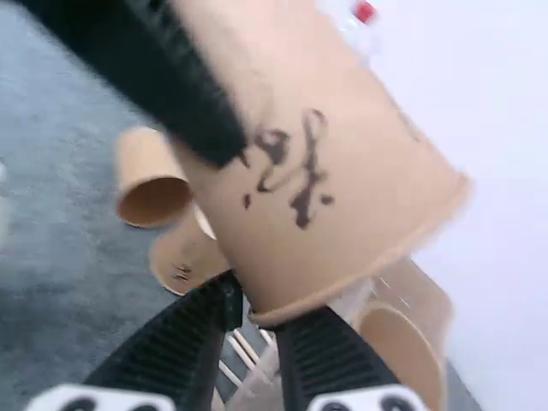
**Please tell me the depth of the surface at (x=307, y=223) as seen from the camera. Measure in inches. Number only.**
4.2

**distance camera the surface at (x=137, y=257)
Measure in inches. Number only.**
15.0

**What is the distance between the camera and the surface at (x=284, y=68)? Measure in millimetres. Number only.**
106

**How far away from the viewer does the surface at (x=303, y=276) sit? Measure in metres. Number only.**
0.109

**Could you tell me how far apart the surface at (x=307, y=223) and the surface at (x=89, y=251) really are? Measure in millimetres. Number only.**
314

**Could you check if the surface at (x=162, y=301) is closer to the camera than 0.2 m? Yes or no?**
no

